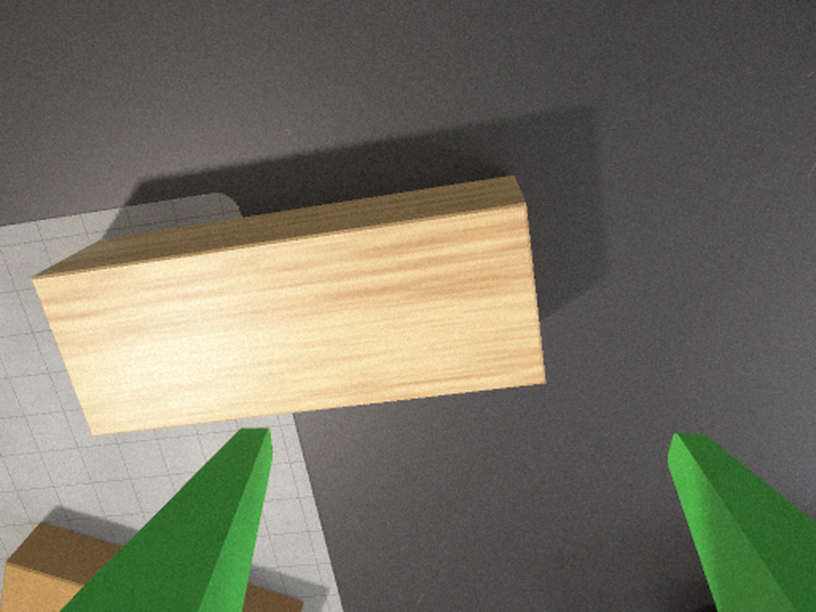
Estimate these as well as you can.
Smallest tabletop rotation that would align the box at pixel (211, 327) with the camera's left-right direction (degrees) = 10
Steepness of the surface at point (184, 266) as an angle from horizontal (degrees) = 0
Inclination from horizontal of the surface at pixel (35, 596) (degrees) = 0
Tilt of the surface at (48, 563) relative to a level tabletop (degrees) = 90
